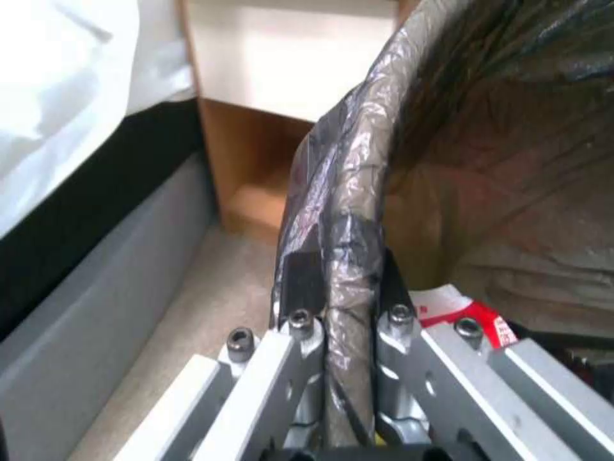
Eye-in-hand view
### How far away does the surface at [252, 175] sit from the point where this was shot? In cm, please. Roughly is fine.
The surface at [252, 175] lies at roughly 80 centimetres from the camera.

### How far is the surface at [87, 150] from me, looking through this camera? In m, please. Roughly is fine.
From the lens, the surface at [87, 150] is about 0.42 metres away.

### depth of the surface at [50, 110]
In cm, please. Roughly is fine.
The distance from the camera to the surface at [50, 110] is 38 centimetres.

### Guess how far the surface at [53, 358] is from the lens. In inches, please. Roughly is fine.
The camera is separated from the surface at [53, 358] by 19 inches.

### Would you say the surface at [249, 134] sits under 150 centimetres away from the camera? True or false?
True.

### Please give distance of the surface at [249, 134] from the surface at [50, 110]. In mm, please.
The surface at [249, 134] and the surface at [50, 110] are 422 millimetres apart.

